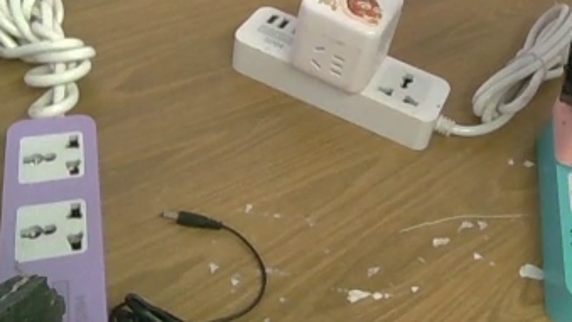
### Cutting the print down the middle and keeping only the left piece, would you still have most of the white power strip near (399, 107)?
no

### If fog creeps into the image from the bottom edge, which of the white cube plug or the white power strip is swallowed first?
the white power strip

